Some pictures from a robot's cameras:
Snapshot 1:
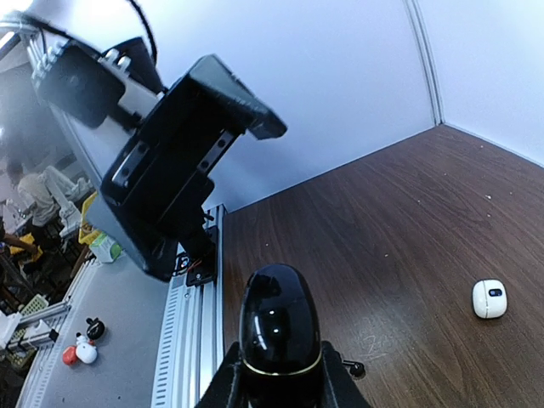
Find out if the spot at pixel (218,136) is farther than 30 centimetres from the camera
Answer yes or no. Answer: No
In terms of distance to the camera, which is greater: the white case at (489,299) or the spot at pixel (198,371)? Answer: The spot at pixel (198,371)
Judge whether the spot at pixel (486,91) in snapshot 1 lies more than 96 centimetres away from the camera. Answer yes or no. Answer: No
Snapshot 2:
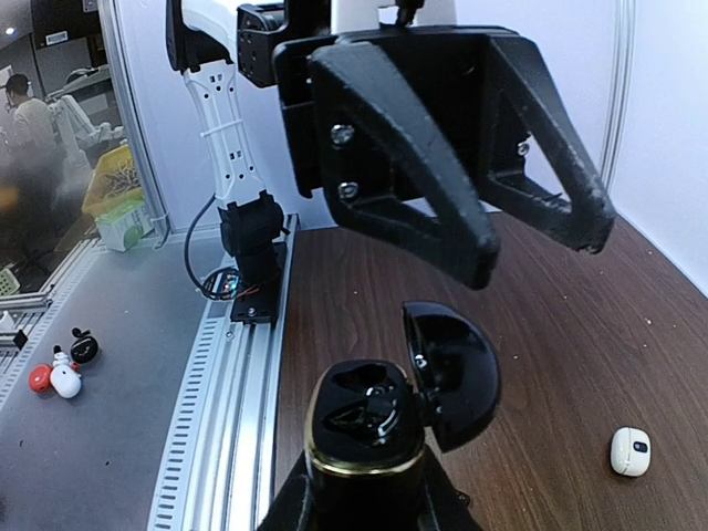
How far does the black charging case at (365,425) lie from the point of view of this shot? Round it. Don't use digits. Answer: Seven centimetres
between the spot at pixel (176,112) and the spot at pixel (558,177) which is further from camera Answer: The spot at pixel (176,112)
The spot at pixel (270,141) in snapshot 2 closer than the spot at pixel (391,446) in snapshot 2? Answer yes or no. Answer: No
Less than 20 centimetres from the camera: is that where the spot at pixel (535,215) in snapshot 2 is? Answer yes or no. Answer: Yes
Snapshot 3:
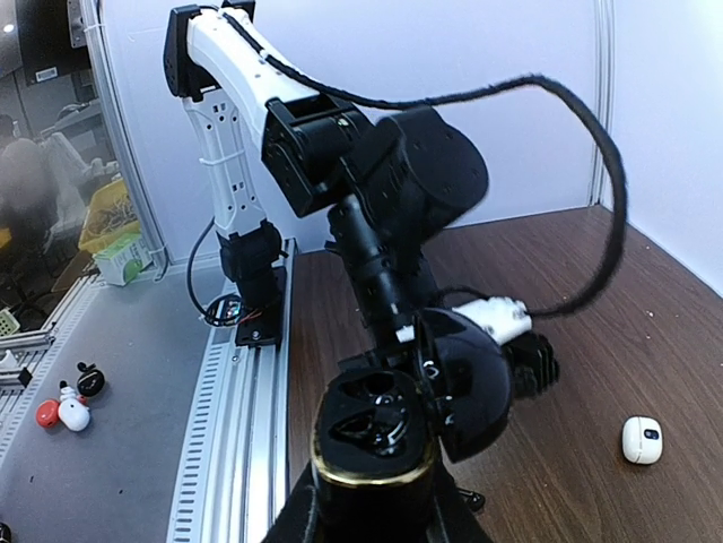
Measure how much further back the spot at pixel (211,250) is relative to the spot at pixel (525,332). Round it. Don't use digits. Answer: Fifty-nine centimetres
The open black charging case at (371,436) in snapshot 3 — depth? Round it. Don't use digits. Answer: Seven centimetres
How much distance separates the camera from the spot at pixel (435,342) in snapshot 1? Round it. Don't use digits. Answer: Twenty-eight centimetres
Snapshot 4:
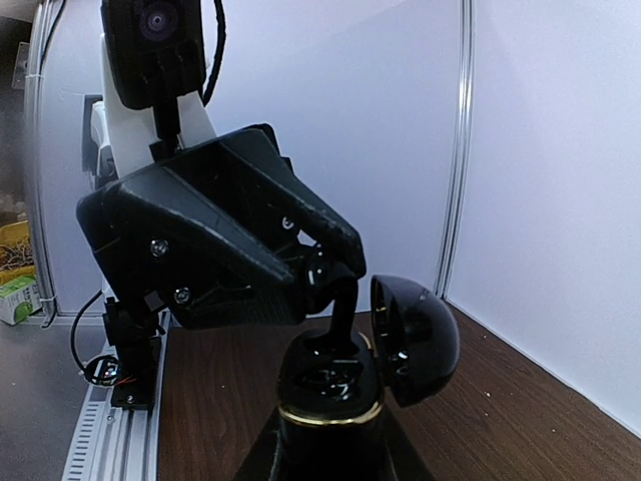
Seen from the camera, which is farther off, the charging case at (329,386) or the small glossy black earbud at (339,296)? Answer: The small glossy black earbud
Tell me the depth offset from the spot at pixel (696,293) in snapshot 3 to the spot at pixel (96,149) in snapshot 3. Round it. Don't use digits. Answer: Fifty centimetres
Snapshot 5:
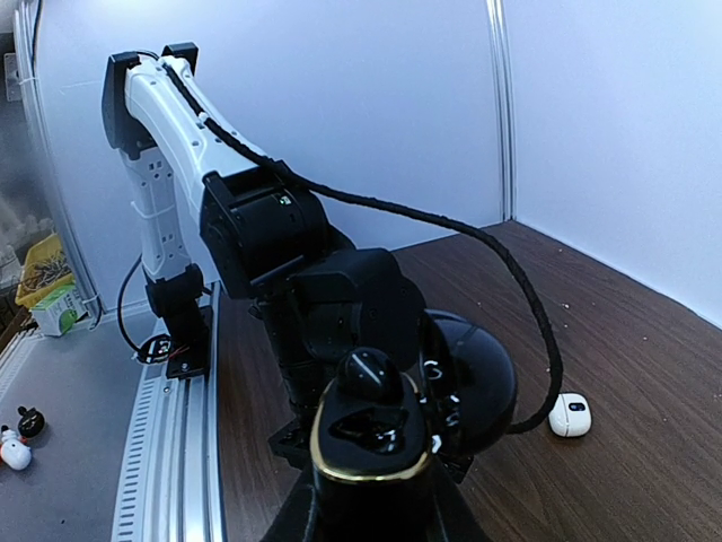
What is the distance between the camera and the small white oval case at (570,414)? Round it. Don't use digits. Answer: Thirty-three centimetres
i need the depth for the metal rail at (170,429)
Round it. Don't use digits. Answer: Forty centimetres
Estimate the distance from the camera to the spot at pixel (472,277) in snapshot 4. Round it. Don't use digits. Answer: Eighty-four centimetres
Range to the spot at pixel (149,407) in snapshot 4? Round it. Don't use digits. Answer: Forty-two centimetres
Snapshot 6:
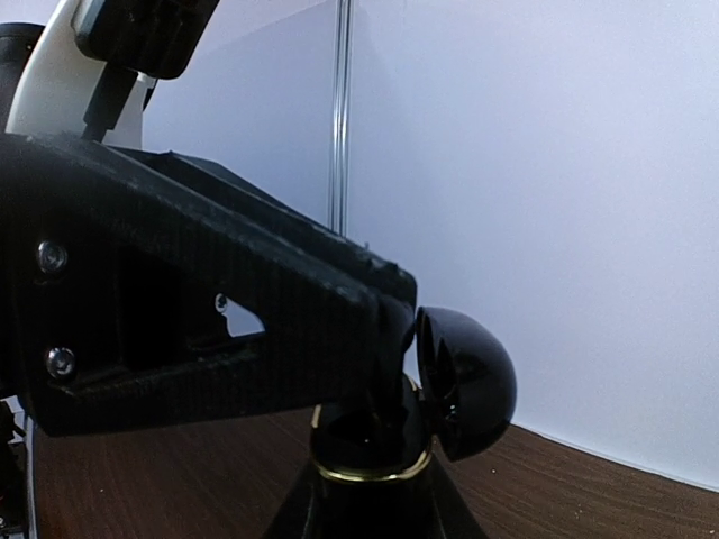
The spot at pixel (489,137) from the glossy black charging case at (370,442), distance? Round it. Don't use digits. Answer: Sixty-six centimetres
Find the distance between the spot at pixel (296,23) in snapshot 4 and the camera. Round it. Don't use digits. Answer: Sixty-three centimetres
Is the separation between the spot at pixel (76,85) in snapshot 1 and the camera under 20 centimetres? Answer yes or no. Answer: Yes
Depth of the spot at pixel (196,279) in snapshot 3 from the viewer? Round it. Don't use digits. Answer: Seventy centimetres
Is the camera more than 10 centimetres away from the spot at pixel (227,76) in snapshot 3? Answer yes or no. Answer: Yes
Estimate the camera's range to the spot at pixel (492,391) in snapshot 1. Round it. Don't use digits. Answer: Twenty centimetres
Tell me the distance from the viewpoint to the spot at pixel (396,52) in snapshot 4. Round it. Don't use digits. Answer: Seventy-two centimetres
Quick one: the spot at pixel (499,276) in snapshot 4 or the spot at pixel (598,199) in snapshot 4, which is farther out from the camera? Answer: The spot at pixel (499,276) in snapshot 4
